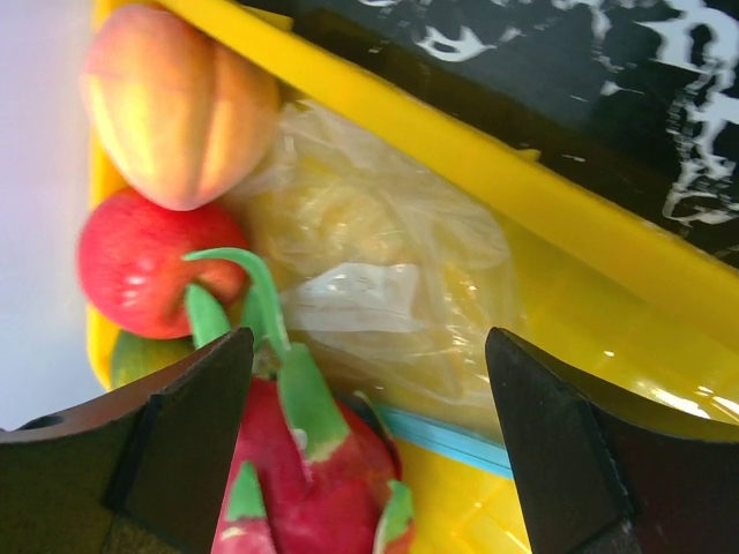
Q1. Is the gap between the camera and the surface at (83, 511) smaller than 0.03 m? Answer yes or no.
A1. No.

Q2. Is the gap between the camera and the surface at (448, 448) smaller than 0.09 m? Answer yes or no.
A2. No.

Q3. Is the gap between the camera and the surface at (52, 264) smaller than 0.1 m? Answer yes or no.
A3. No.

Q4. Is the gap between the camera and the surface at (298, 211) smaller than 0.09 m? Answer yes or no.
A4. No.

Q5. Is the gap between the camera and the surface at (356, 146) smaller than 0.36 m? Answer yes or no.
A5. Yes.

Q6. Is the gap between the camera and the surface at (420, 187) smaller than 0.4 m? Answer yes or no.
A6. Yes.

